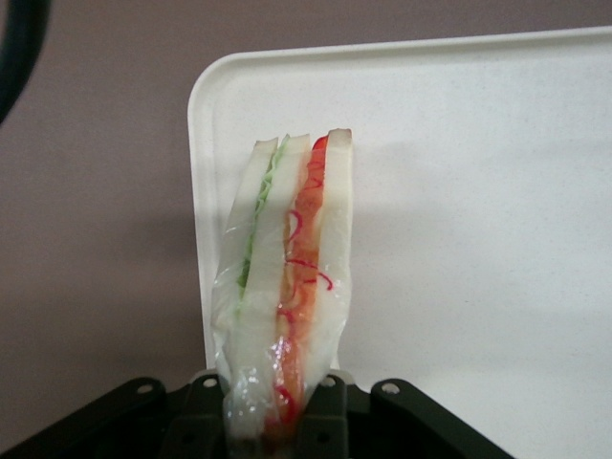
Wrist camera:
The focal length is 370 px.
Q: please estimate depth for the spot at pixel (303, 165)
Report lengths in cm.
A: 17.5 cm
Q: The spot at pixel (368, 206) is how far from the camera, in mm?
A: 219 mm
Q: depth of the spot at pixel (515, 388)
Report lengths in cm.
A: 22.4 cm
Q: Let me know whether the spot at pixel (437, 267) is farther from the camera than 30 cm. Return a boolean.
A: false
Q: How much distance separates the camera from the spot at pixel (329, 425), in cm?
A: 9.0 cm
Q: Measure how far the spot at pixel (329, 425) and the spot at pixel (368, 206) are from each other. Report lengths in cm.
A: 14.7 cm
